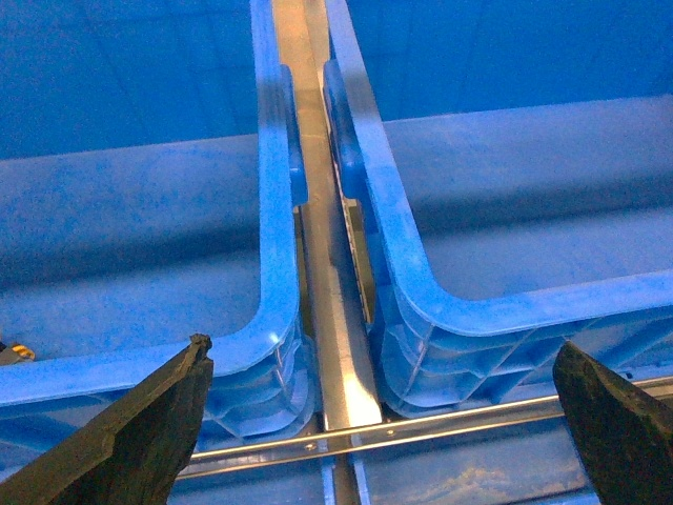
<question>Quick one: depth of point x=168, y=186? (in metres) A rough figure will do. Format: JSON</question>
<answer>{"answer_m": 0.41}</answer>
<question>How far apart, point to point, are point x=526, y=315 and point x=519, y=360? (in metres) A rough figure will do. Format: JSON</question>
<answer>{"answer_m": 0.07}</answer>
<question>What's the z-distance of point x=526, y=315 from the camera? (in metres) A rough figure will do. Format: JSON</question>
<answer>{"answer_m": 0.15}</answer>
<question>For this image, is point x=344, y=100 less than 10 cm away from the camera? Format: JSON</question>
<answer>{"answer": false}</answer>
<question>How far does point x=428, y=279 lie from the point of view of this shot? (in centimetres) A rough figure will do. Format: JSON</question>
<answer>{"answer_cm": 16}</answer>
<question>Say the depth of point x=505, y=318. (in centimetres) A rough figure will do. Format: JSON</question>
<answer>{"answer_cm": 15}</answer>
